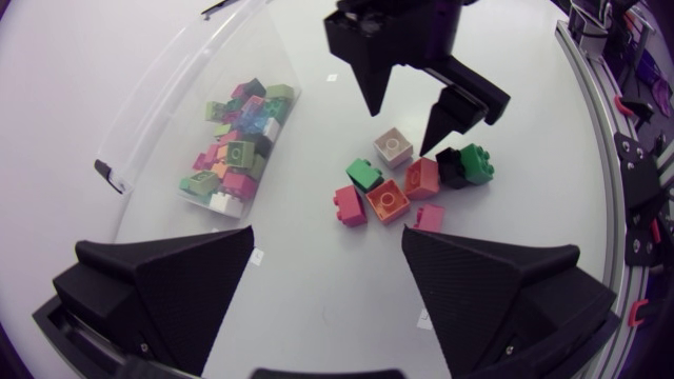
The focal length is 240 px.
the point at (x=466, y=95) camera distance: 141 mm
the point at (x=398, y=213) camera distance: 218 mm
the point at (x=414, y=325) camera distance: 176 mm
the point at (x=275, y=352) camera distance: 202 mm
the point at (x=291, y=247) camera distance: 255 mm
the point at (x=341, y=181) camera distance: 270 mm
